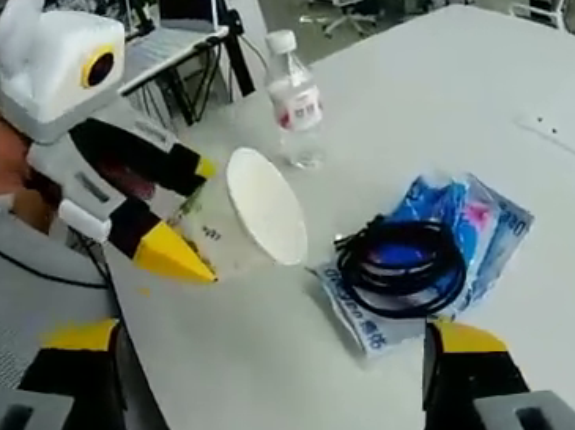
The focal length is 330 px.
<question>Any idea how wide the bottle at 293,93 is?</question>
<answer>5.3 cm</answer>
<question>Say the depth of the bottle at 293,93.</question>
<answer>36.3 cm</answer>
